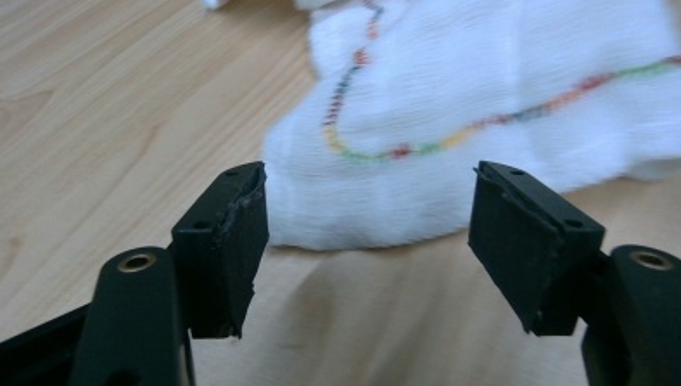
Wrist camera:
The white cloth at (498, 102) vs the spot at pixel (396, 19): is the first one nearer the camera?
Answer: Yep.
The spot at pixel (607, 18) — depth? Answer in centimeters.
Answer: About 14.9cm.
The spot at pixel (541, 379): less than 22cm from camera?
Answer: Yep.
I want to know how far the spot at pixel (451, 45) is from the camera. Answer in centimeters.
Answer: About 15.9cm.
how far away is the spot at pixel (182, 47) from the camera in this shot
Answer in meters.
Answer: About 0.184m.
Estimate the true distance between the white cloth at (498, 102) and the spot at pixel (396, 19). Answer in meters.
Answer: About 0.065m.
